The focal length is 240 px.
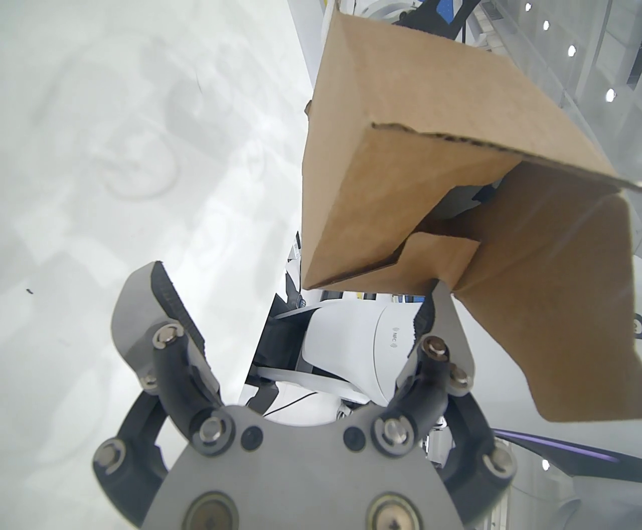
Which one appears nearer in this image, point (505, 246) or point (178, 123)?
point (505, 246)

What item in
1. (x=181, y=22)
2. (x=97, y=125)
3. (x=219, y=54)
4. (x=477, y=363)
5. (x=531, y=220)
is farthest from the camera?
(x=477, y=363)

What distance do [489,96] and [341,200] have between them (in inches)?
2.03

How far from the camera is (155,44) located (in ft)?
0.709

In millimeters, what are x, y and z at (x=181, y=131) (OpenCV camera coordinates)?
(-136, -149, 252)

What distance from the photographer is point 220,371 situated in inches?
12.55

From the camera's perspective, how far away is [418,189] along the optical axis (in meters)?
0.061

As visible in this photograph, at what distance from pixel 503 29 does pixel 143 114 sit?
288.72 inches

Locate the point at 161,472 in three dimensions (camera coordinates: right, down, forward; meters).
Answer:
(-0.041, 0.057, 0.063)

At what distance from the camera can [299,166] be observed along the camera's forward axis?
1.688 feet

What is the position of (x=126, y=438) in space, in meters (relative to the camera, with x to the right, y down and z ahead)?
(-0.053, 0.050, 0.066)

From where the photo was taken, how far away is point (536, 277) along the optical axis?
7.9 cm

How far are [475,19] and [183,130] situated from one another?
716.4 cm

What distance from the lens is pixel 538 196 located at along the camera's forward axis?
0.077 metres

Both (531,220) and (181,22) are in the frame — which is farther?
(181,22)

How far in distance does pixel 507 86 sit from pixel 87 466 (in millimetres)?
341

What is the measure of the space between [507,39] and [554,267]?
23.645 ft

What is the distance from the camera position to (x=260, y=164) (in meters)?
0.385

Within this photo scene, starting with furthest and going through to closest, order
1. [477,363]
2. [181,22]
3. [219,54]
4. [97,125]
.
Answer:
[477,363] → [219,54] → [181,22] → [97,125]

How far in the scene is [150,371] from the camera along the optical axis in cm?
7.6

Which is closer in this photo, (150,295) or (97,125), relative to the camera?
(150,295)

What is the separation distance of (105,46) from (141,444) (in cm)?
28.7

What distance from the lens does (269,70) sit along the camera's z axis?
0.393 meters
